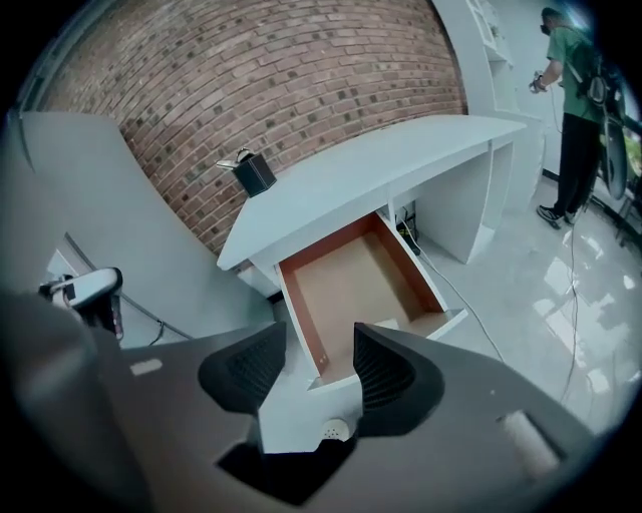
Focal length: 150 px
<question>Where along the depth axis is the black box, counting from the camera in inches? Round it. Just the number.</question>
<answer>17</answer>
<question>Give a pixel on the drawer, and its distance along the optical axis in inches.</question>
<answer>(351, 281), 17 inches</answer>
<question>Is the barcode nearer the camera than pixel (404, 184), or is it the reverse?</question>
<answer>barcode not found</answer>
